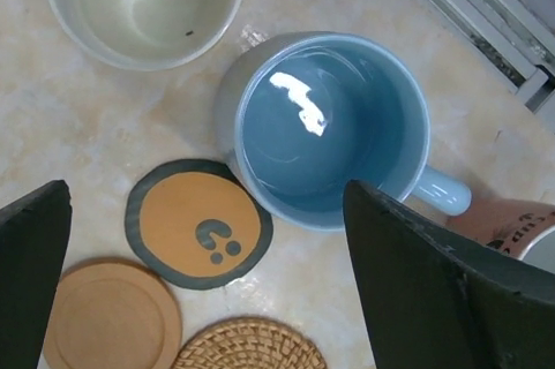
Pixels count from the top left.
> If the blue mug is the target, is a rightward correction in the camera view the wrong move?
1. no 2. yes
1. no
> Holding the blue mug still, which way must the gripper be shifted, left or right as the camera sees it, to end up at the blue mug?
1. right 2. left
1. right
